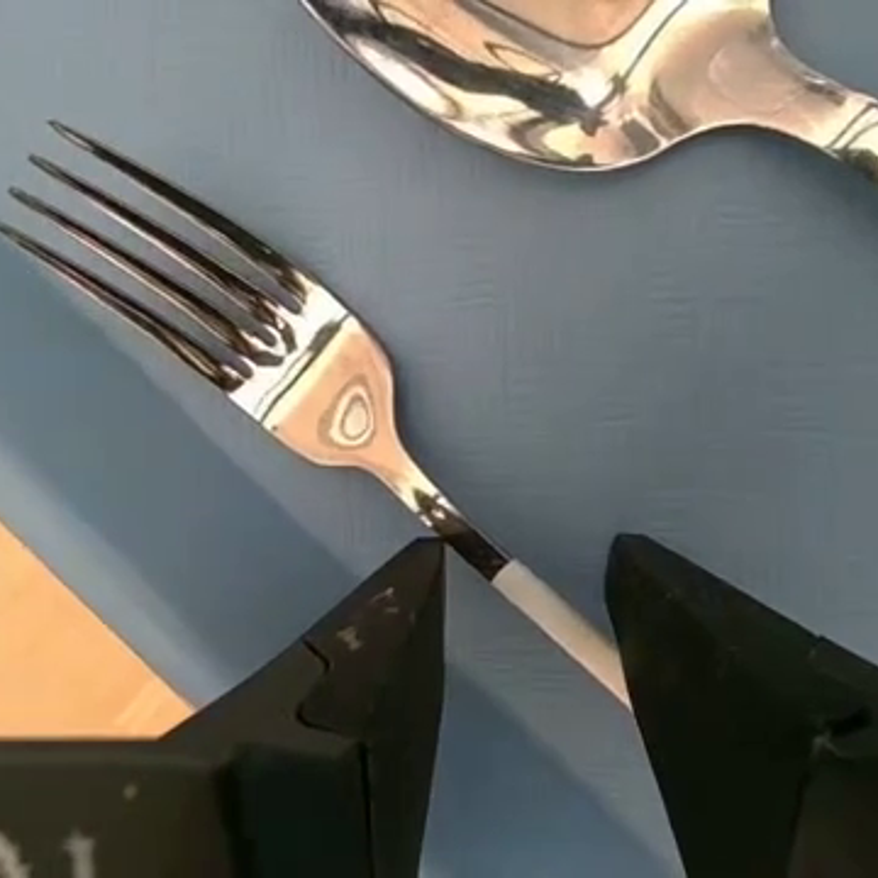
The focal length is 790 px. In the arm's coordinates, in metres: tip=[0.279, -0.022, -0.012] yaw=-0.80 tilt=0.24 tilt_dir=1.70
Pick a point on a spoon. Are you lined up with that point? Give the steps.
Spoon: at (698, 98)
Going straight down, the gripper lands at: (537, 568)
Gap right in the picture ~ 0.020 m
Gap up in the picture ~ 0.063 m
Picture right, in the arm's axes = (cos(yaw), sin(yaw)) = (cos(-0.80), sin(-0.80)) = (0.697, -0.717)
Picture up, in the arm's axes = (-sin(yaw), cos(yaw)) = (0.717, 0.697)
Move = gap right * picture right + gap up * picture up = 0.020 * (0.697, -0.717) + 0.063 * (0.717, 0.697) = (0.059, 0.030) m
Goal = tip + move = (0.279, -0.022) + (0.059, 0.030) = (0.338, 0.008) m
Length of the move = sqrt(0.059**2 + 0.030**2) = 0.066 m
Lined up (within 0.02 m)? 0.066 >= 0.02, so no
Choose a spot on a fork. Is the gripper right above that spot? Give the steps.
Fork: at (313, 398)
Going straight down, the gripper lands at: (537, 568)
Gap right in the picture ~ -0.032 m
Gap up in the picture ~ 0.024 m
Picture right, in the arm's axes = (cos(yaw), sin(yaw)) = (cos(-0.80), sin(-0.80)) = (0.697, -0.717)
Picture up, in the arm's axes = (-sin(yaw), cos(yaw)) = (0.717, 0.697)
Move = gap right * picture right + gap up * picture up = -0.032 * (0.697, -0.717) + 0.024 * (0.717, 0.697) = (-0.005, 0.040) m
Goal = tip + move = (0.279, -0.022) + (-0.005, 0.040) = (0.274, 0.018) m
Length of the move = sqrt((-0.005)**2 + 0.040**2) = 0.040 m
Lined up (within 0.02 m)? 0.040 >= 0.02, so no
